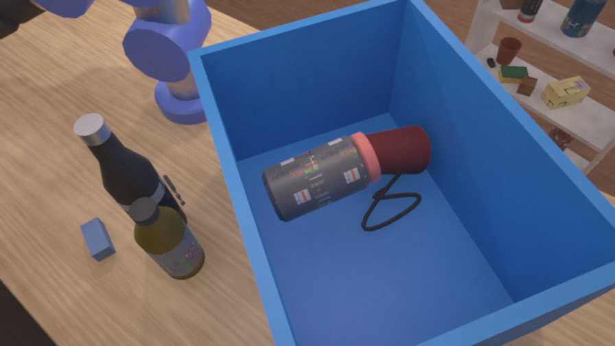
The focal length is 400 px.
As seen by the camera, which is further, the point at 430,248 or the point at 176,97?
the point at 176,97

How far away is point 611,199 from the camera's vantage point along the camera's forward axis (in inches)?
22.91

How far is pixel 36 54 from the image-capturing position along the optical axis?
0.841m

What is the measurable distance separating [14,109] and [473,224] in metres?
0.825

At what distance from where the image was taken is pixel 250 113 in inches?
22.77

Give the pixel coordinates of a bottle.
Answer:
[166,239]

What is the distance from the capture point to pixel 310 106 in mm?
611

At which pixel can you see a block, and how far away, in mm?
(97, 239), 568 mm

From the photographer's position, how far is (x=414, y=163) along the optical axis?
56.1 centimetres

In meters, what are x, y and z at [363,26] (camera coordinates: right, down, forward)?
(0.073, -0.192, 0.525)

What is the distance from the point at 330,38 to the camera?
1.711 ft

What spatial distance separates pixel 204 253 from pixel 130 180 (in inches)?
6.33

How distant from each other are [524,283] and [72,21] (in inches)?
39.63

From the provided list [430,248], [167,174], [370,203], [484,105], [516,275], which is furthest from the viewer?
[167,174]

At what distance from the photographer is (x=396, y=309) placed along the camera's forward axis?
1.673 ft

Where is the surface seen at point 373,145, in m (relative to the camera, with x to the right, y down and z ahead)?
(0.089, -0.036, 0.537)

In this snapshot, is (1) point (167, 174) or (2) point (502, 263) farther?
(1) point (167, 174)

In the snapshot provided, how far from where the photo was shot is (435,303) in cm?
51.2

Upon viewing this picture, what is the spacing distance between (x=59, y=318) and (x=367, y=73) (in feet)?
1.785
